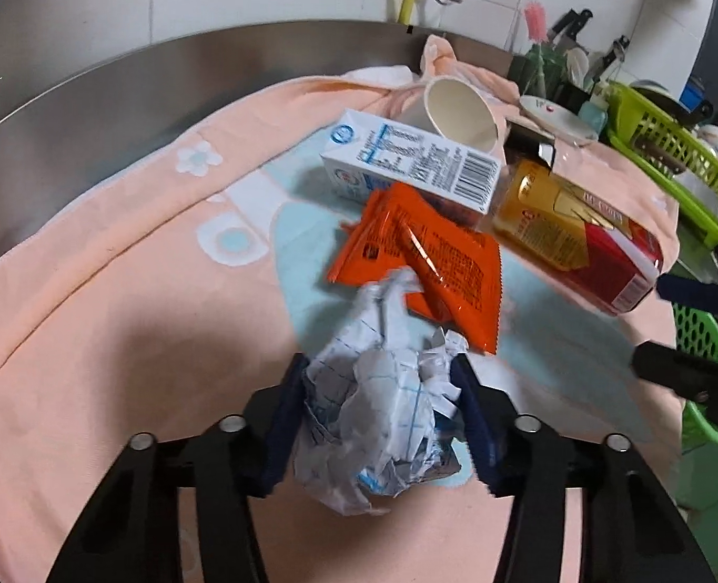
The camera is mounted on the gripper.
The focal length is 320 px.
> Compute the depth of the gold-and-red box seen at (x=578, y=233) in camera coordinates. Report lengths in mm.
approximately 187 millimeters
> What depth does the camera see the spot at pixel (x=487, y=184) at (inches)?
approximately 7 inches
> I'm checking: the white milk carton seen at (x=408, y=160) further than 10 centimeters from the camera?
yes
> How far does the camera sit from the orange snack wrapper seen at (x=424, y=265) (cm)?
approximately 16 centimeters
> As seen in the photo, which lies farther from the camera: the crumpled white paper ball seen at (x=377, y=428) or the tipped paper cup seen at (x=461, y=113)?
the tipped paper cup
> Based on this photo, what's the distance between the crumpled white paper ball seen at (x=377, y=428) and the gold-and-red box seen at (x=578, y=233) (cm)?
approximately 20 centimeters
